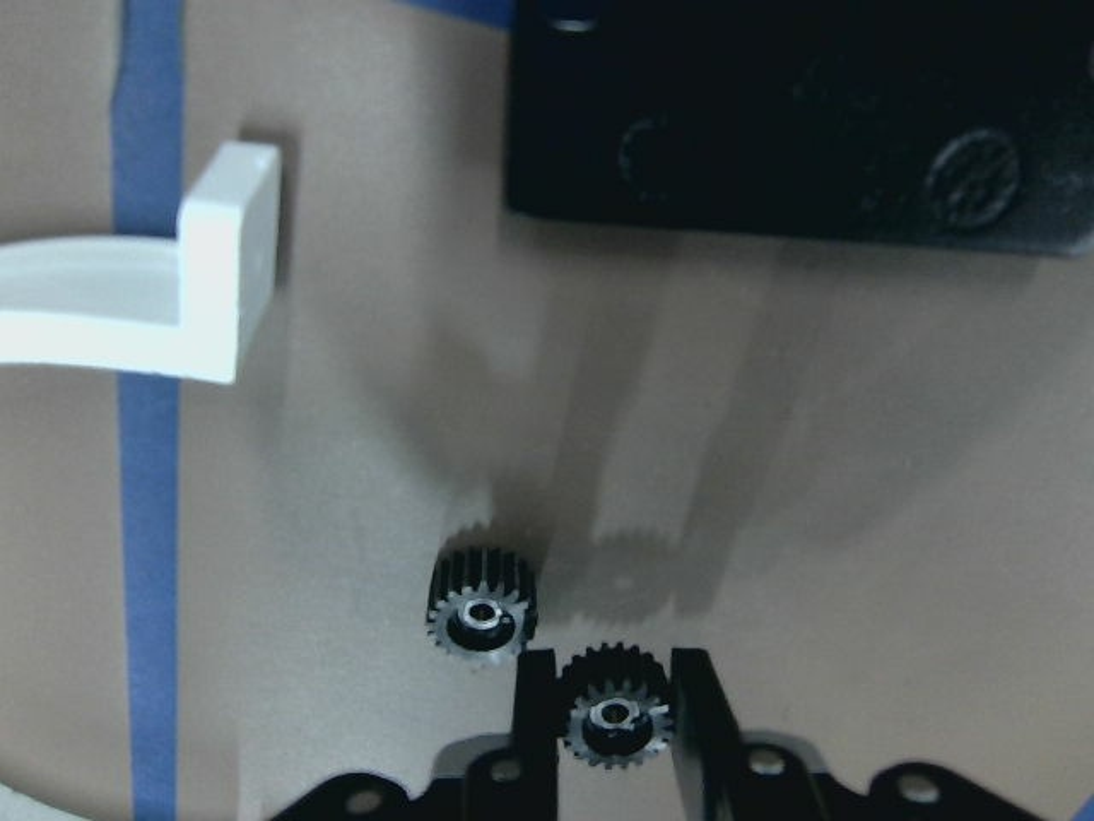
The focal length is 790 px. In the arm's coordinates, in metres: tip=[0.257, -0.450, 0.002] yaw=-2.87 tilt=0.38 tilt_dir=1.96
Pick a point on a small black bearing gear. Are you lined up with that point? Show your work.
Small black bearing gear: pixel (614, 712)
Spot straight below the gripper: (613, 698)
Error right in the image ≈ -0.001 m
Error up in the image ≈ 0.005 m
Image right, in the arm's axes = (cos(yaw), sin(yaw)) = (cos(-2.87), sin(-2.87)) = (-0.963, -0.268)
Image up, in the arm's axes = (-sin(yaw), cos(yaw)) = (0.268, -0.963)
Move = error right · image right + error up · image up = -0.001 · (-0.963, -0.268) + 0.005 · (0.268, -0.963) = (0.002, -0.005) m
New position = tip + move = (0.257, -0.450) + (0.002, -0.005) = (0.259, -0.455) m
Length of the move = √(0.002² + (-0.005)²) = 0.005 m
Lined up (within 0.02 m)? 0.005 < 0.02, so yes
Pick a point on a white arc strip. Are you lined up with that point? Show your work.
White arc strip: pixel (223, 257)
Spot straight below the gripper: (613, 698)
Error right in the image ≈ -0.049 m
Error up in the image ≈ 0.099 m
Image right, in the arm's axes = (cos(yaw), sin(yaw)) = (cos(-2.87), sin(-2.87)) = (-0.963, -0.268)
Image up, in the arm's axes = (-sin(yaw), cos(yaw)) = (0.268, -0.963)
Move = error right · image right + error up · image up = -0.049 · (-0.963, -0.268) + 0.099 · (0.268, -0.963) = (0.074, -0.082) m
New position = tip + move = (0.257, -0.450) + (0.074, -0.082) = (0.331, -0.532) m
Length of the move = √(0.074² + (-0.082)²) = 0.110 m
Lined up (within 0.02 m)? 0.110 ≥ 0.02, so no
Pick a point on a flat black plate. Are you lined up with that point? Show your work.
Flat black plate: pixel (804, 118)
Spot straight below the gripper: (613, 698)
Error right in the image ≈ 0.025 m
Error up in the image ≈ 0.110 m
Image right, in the arm's axes = (cos(yaw), sin(yaw)) = (cos(-2.87), sin(-2.87)) = (-0.963, -0.268)
Image up, in the arm's axes = (-sin(yaw), cos(yaw)) = (0.268, -0.963)
Move = error right · image right + error up · image up = 0.025 · (-0.963, -0.268) + 0.110 · (0.268, -0.963) = (0.005, -0.113) m
New position = tip + move = (0.257, -0.450) + (0.005, -0.113) = (0.262, -0.563) m
Length of the move = √(0.005² + (-0.113)²) = 0.113 m
Lined up (within 0.02 m)? 0.113 ≥ 0.02, so no
